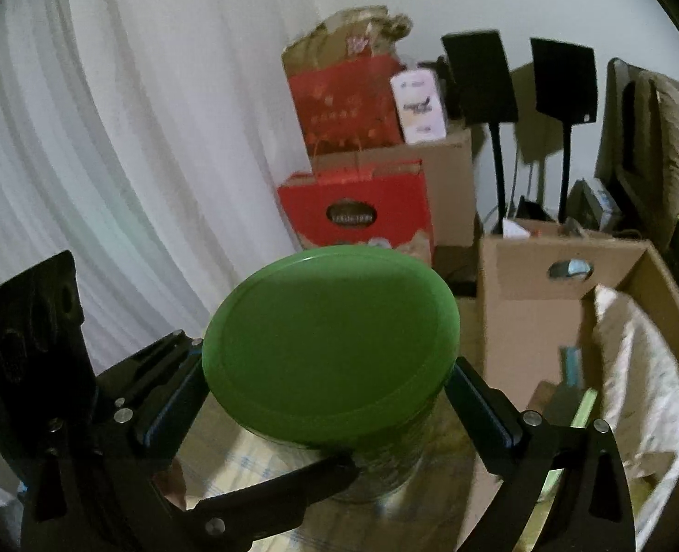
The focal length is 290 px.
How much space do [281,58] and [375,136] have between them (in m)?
0.29

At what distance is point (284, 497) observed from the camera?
61 mm

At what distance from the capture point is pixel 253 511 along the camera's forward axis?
0.06 metres

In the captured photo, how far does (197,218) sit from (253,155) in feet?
0.51

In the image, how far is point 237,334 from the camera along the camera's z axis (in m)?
0.10

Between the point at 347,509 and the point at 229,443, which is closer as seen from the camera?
the point at 347,509

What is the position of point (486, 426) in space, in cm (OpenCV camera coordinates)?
(4.6, 4.6, 7.1)

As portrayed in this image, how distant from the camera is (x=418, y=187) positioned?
19.89 inches

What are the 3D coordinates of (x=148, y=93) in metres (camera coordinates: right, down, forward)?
(-0.279, -0.270, 0.283)

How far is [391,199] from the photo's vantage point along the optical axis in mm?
543

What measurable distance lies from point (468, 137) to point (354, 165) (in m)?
0.26

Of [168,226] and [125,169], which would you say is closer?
[125,169]

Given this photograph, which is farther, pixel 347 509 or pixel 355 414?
pixel 347 509

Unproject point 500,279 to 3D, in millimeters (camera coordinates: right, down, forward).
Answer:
(181, 5, 283)

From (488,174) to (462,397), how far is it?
970 millimetres

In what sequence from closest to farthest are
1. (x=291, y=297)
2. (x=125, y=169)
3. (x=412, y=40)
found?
(x=291, y=297)
(x=125, y=169)
(x=412, y=40)

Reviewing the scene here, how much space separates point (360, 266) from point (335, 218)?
51.5cm

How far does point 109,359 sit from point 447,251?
79.7 cm

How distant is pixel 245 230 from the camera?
507mm

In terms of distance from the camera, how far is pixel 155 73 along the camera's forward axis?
282mm

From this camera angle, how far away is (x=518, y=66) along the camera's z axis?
1.809 ft

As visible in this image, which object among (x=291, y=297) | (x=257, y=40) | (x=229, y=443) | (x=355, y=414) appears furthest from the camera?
(x=257, y=40)

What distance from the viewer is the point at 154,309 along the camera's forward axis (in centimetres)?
46.6
